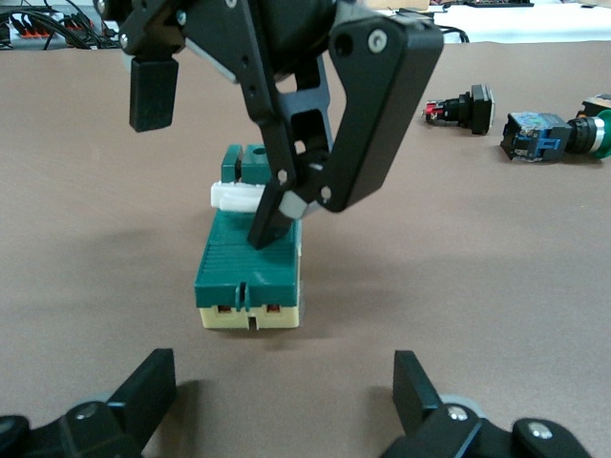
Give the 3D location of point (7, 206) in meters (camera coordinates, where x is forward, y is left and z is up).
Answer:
(0.256, 0.211, 0.019)

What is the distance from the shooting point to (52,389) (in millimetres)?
148

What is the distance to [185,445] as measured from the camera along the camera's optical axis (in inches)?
5.17

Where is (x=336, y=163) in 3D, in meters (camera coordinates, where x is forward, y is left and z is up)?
(0.133, -0.010, 0.025)

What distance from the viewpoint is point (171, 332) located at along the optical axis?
17.0cm

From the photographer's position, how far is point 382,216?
24.5 cm

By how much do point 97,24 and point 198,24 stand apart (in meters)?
0.78

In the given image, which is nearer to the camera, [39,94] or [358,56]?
[358,56]

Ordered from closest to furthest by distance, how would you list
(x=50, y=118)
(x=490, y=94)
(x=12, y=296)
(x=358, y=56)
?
(x=358, y=56) → (x=12, y=296) → (x=490, y=94) → (x=50, y=118)

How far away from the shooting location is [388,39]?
4.18 inches

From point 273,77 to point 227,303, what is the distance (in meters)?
0.09

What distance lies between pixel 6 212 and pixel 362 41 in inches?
10.46

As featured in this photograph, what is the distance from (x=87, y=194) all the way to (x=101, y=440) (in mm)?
223

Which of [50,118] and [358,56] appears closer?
[358,56]

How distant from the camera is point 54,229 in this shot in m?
0.23

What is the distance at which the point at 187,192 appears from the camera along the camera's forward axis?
0.885 feet

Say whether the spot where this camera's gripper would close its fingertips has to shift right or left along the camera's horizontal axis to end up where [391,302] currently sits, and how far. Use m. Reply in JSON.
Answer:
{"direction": "right", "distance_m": 0.052}

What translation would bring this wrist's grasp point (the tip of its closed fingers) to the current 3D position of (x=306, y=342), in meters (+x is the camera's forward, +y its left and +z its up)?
(0.002, -0.010, 0.013)

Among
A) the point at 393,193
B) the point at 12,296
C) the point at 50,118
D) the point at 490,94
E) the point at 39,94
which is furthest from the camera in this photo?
the point at 39,94

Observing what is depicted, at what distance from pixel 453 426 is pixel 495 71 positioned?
0.57 m

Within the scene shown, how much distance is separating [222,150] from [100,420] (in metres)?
0.26

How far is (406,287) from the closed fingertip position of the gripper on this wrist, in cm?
7.5

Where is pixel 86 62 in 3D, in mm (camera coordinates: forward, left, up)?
(591, 358, 275)

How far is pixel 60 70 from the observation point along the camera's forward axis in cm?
55.3

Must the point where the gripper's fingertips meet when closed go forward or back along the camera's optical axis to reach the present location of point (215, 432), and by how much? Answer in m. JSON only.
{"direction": "back", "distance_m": 0.030}

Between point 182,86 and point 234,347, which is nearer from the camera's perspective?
point 234,347

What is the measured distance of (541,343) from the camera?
16.5cm
